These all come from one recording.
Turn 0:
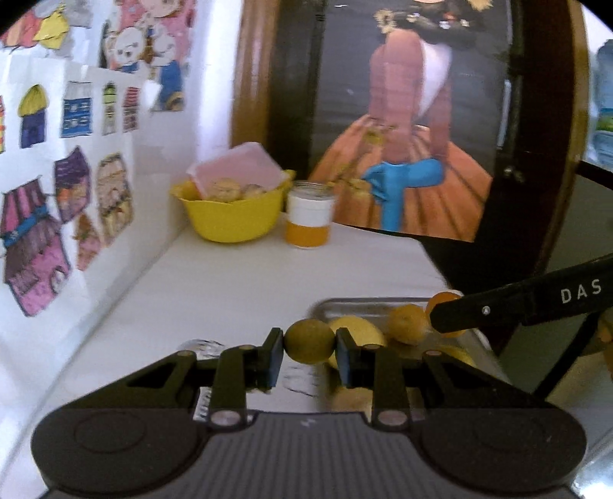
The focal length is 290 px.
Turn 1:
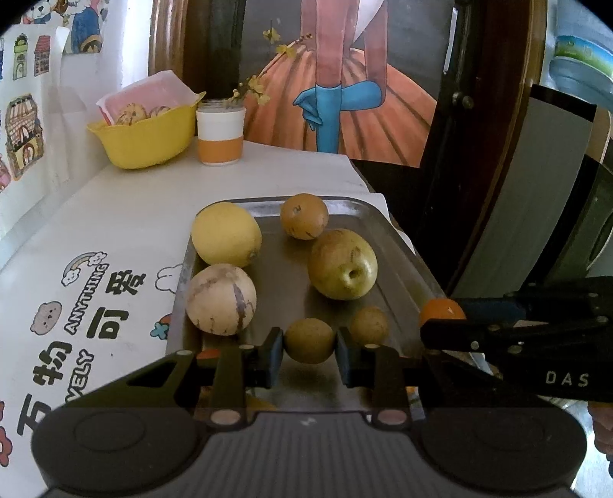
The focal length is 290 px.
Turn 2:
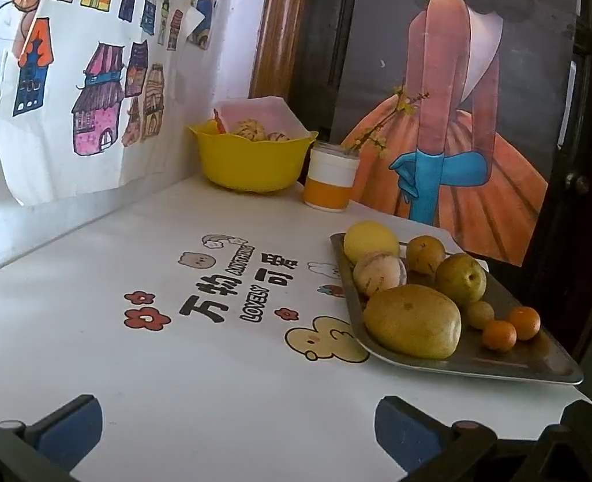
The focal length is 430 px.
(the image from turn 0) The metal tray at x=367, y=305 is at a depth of fourteen inches.
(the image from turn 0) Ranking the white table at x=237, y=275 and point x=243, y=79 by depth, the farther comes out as point x=243, y=79.
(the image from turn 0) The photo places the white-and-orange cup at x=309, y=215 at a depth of eighteen inches.
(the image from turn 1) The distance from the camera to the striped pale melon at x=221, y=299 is six inches.
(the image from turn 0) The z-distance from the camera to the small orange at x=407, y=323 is twelve inches.
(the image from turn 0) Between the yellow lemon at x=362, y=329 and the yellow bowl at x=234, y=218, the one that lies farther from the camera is the yellow bowl.
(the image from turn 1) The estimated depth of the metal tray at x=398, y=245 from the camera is eleven inches.
